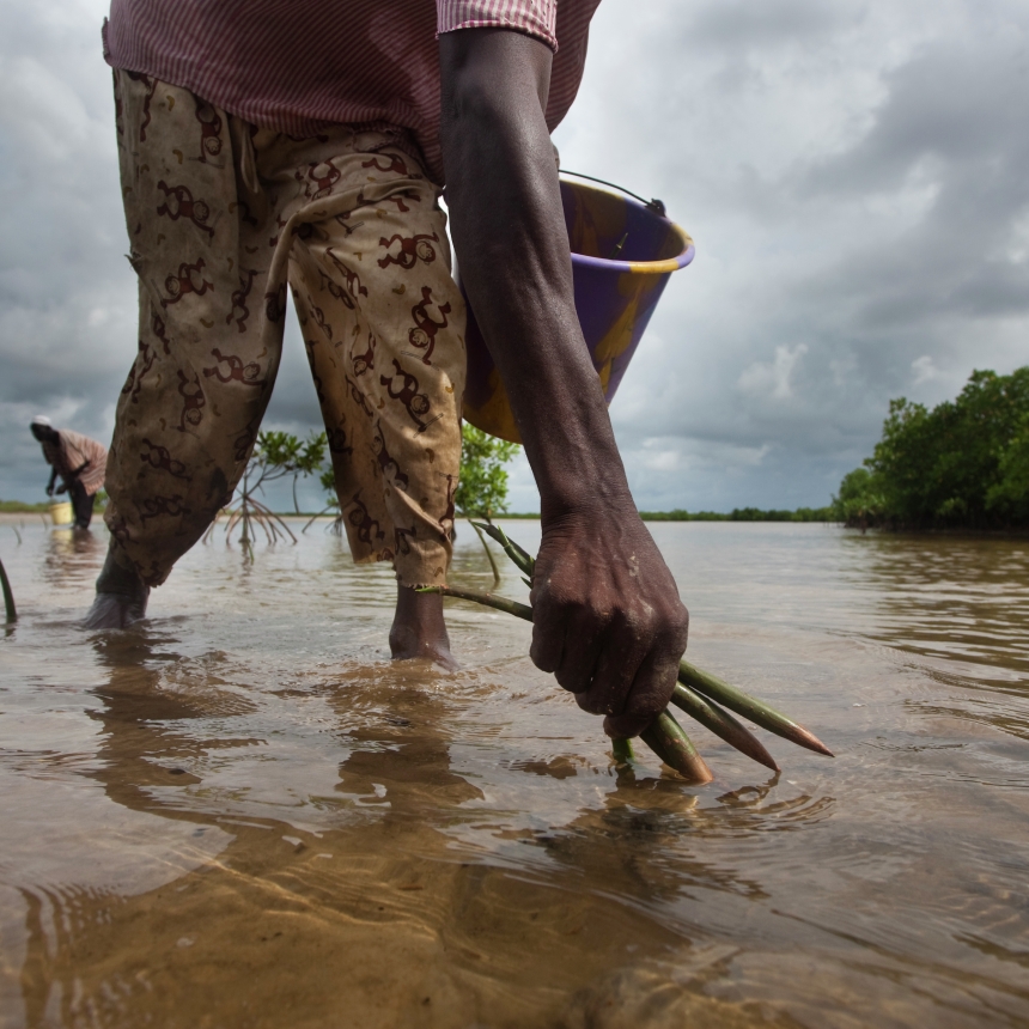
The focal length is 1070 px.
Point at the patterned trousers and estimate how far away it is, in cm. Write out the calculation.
Location: (236, 312)
Endpoints: (218, 108), (358, 560)
Span in the image = √((358 - 218)² + (560 - 108)²) = 473 px
True span ≈ 50.9 cm
Distance from the camera = focal length · true span / span in the image = 1070 · 50.9 / 473 = 115.1 cm
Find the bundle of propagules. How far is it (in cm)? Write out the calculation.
Location: (686, 695)
Endpoints: (427, 588), (829, 756)
Span in the image = √((829 - 427)² + (756 - 588)²) = 436 px
True span ≈ 29.5 cm
Distance from the camera = focal length · true span / span in the image = 1070 · 29.5 / 436 = 72.4 cm
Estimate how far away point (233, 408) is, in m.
1.192
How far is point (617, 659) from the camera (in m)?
0.641
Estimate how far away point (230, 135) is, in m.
1.139
